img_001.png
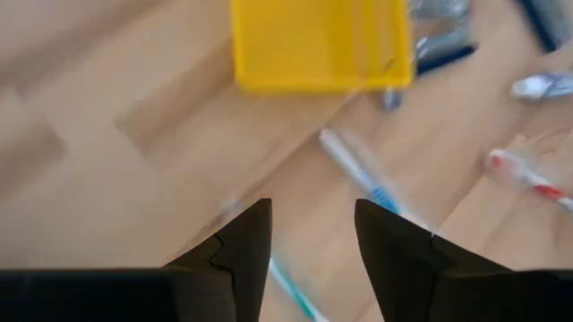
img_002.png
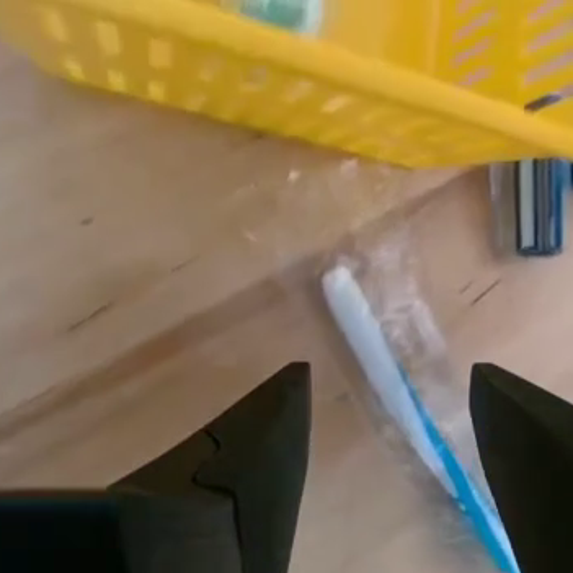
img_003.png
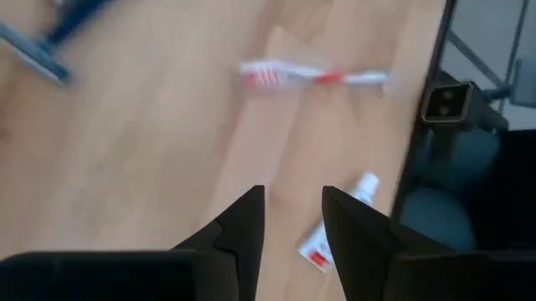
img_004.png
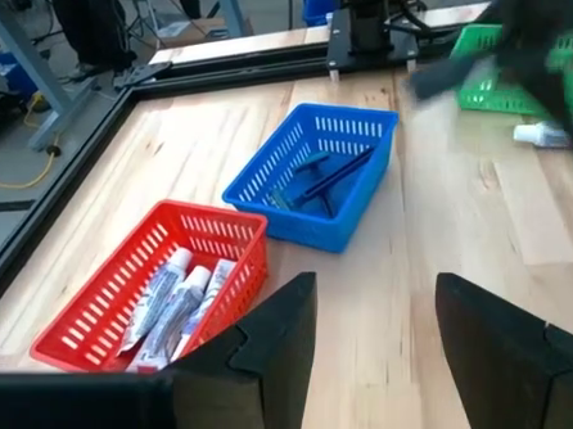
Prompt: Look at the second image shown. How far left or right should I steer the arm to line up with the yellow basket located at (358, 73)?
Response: For the yellow basket located at (358, 73): 0.008 m left.

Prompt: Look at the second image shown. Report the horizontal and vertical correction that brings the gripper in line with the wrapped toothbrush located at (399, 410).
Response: 0.003 m right and 0.013 m down, then it's aligned.

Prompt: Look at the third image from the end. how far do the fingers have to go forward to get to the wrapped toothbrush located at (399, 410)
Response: Something like 0.013 m.

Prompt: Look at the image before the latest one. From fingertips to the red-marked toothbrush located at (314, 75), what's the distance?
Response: I'd put it at 0.160 m.

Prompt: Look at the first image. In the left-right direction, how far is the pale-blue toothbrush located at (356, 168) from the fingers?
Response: About 0.041 m right.

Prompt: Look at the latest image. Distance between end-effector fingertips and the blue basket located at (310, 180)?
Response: Distance is 0.322 m.

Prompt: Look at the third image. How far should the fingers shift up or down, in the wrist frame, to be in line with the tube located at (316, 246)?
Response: About 0.105 m down.

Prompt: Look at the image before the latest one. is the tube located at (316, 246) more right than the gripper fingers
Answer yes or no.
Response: yes

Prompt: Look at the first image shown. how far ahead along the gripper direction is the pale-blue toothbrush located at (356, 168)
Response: Around 0.110 m to go.

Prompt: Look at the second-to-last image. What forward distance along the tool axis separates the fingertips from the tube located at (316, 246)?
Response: 0.102 m from the fingertips.

